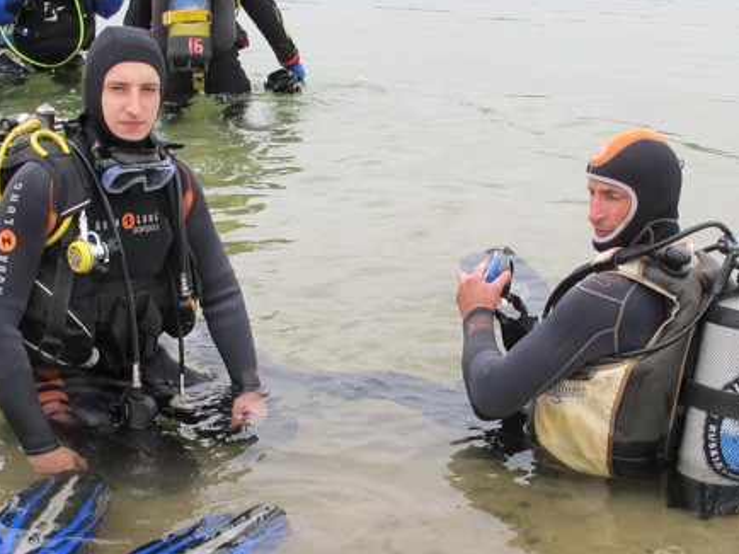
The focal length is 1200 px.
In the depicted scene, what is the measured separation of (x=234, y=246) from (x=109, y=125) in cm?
294

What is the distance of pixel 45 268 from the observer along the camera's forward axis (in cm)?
410

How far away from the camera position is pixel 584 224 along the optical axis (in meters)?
7.41

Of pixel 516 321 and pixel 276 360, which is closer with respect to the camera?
pixel 516 321

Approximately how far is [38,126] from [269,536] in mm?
1592

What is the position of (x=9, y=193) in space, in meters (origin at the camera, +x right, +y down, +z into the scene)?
(-1.17, -0.27, 3.91)

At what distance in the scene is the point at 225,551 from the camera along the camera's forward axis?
12.5ft

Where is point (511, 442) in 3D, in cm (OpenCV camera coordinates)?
(55, 63, 460)

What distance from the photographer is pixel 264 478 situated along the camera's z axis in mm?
4438

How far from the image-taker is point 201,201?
4431 millimetres

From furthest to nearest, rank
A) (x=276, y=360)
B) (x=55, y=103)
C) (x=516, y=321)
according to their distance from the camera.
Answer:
(x=55, y=103) > (x=276, y=360) > (x=516, y=321)

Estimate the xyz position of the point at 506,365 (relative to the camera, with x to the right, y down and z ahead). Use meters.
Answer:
(0.46, 0.29, 3.99)

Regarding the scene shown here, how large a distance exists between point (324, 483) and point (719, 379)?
58.3 inches

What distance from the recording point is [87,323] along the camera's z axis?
4.22 metres

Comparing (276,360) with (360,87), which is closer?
(276,360)

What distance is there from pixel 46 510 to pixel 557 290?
6.06 feet

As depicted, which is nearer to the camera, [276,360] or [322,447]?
[322,447]

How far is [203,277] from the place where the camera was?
14.8ft

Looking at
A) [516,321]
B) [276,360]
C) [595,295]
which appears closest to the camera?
[595,295]

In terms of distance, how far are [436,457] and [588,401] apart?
785mm

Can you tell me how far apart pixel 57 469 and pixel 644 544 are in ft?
6.52

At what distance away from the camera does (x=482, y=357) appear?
4133mm

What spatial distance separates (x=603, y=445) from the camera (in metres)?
4.06
